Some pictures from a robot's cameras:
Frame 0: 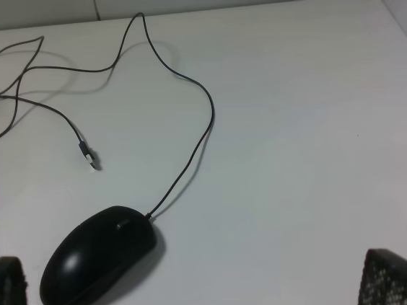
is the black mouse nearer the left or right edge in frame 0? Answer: Left.
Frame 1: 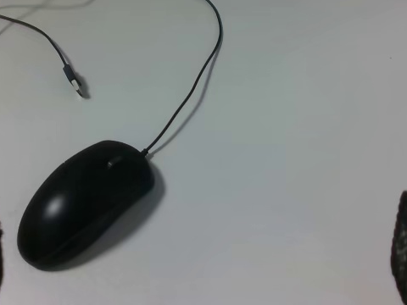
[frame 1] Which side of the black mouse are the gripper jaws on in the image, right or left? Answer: Right.
